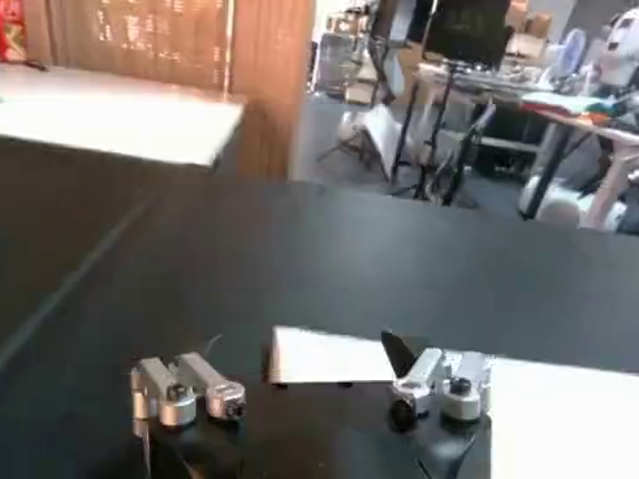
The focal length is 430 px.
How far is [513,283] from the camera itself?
445 millimetres

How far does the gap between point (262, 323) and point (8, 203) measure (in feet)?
1.029

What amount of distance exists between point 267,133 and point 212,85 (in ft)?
0.761

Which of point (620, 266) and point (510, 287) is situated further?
point (620, 266)

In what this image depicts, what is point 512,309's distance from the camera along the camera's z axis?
0.401 metres

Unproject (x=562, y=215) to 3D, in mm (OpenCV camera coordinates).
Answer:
(1476, -147, 2738)

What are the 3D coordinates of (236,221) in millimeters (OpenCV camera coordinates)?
(-92, -19, 466)

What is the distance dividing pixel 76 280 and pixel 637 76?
3.249m

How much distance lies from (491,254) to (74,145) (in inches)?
23.11

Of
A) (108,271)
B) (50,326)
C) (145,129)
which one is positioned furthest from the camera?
(145,129)

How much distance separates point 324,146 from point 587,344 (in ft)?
12.276

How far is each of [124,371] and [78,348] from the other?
39 mm

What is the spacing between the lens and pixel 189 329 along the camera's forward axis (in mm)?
305

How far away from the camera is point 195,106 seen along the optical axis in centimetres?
95.4

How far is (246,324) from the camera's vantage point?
320mm

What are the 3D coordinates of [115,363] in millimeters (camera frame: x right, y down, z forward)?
(-132, 80, 265)

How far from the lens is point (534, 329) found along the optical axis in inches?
14.84

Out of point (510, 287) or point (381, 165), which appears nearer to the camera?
point (510, 287)

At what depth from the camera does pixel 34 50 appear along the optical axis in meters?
1.154

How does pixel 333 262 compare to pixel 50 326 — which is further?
pixel 333 262

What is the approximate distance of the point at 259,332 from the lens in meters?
0.316

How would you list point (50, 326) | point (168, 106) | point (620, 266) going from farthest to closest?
point (168, 106), point (620, 266), point (50, 326)

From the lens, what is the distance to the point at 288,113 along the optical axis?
105.1cm
